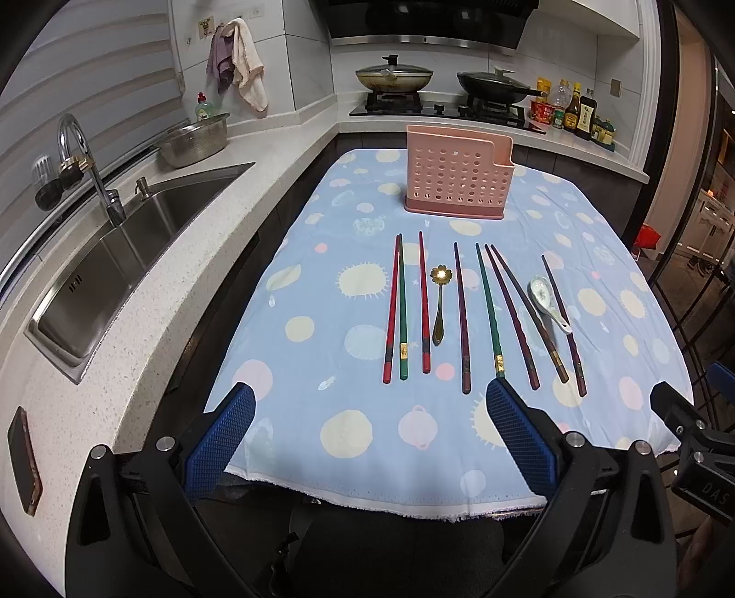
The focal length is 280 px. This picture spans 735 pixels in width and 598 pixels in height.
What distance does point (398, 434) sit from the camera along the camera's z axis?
0.227 meters

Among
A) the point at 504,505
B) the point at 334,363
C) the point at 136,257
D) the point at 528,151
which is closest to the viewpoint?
the point at 504,505

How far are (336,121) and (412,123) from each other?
25.7 centimetres

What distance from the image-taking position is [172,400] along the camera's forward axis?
241 millimetres

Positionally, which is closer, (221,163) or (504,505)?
(504,505)

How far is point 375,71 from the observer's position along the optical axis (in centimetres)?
83.4

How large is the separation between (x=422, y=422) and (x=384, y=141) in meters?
0.890

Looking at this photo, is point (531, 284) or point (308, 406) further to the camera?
point (531, 284)

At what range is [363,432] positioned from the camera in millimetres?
230

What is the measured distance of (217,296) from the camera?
335mm

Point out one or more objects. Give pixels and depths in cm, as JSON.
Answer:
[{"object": "pink basket", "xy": [459, 176], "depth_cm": 41.2}, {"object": "gold spoon", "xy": [438, 329], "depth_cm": 30.2}, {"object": "chopsticks", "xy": [463, 318], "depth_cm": 31.3}, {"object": "spotted cloth", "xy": [321, 285], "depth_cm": 35.6}]

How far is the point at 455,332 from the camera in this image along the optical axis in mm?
300

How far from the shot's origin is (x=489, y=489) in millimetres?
182

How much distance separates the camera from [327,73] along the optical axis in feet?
3.404

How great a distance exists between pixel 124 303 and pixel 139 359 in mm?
116

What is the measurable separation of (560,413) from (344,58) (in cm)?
157.8

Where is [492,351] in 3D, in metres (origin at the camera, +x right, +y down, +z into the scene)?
(0.134, 0.057, 0.280)

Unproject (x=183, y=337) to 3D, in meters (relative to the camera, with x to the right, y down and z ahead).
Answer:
(-0.208, 0.044, 0.268)
